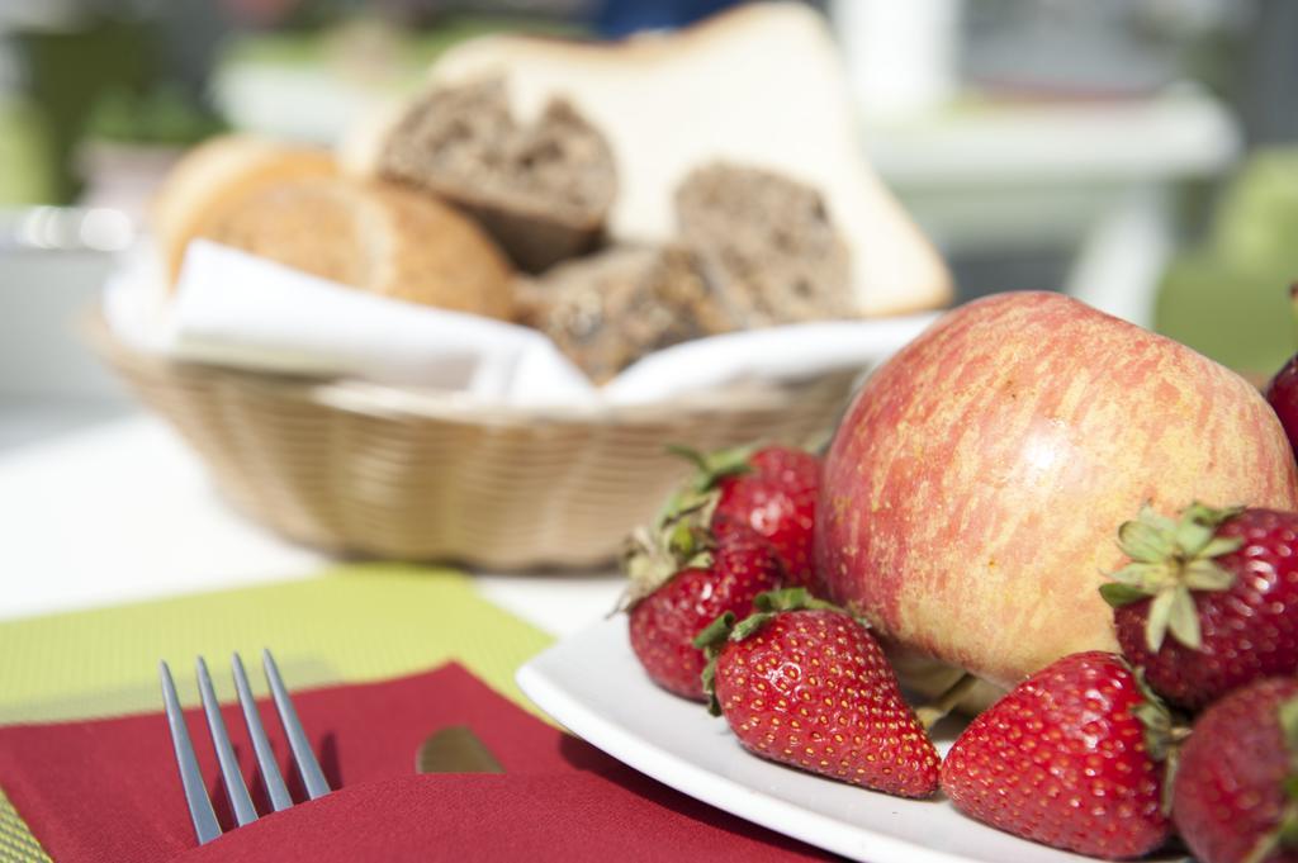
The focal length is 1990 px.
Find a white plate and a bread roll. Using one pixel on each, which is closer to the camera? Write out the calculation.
White plate: at (737, 776), depth ≈ 36.9 cm
Bread roll: at (372, 241), depth ≈ 54.6 cm
Depths: 36.9 < 54.6
Answer: white plate
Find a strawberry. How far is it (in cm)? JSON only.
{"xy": [816, 695], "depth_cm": 36.7}
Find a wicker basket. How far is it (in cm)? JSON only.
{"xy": [451, 461], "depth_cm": 50.4}
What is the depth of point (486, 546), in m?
0.529
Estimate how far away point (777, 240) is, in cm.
60.3
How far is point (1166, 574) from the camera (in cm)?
34.3
